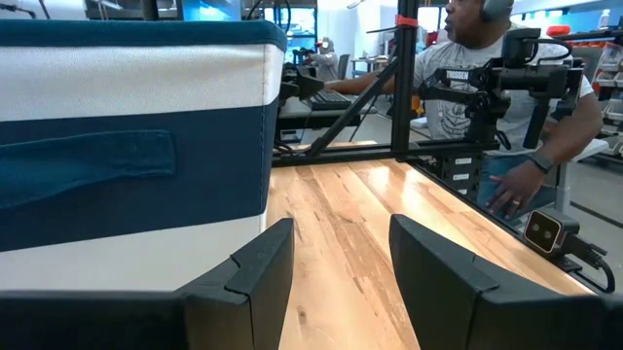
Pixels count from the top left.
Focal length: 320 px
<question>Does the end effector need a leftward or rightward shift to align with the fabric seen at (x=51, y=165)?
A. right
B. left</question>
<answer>B</answer>
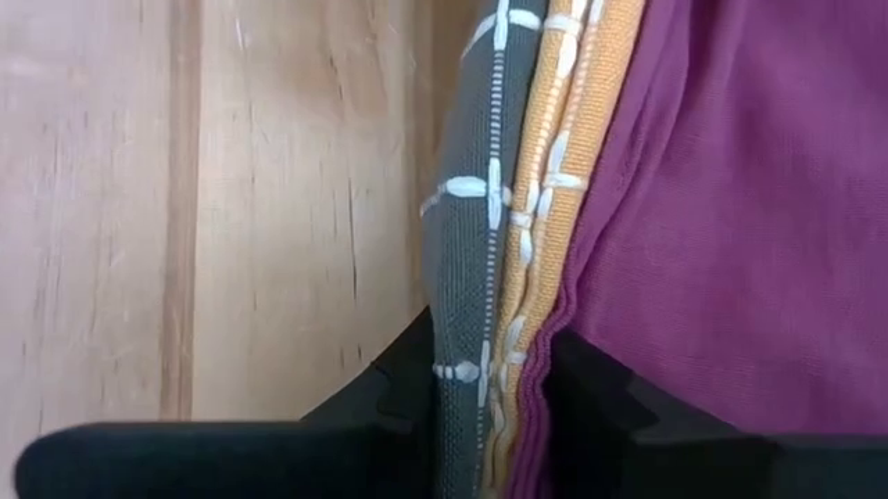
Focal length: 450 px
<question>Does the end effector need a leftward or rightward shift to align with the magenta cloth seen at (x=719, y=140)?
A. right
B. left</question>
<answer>A</answer>
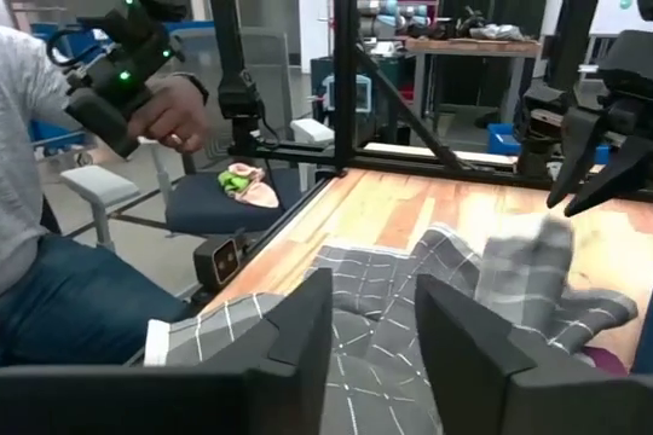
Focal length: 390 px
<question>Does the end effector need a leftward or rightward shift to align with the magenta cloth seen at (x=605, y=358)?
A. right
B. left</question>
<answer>A</answer>
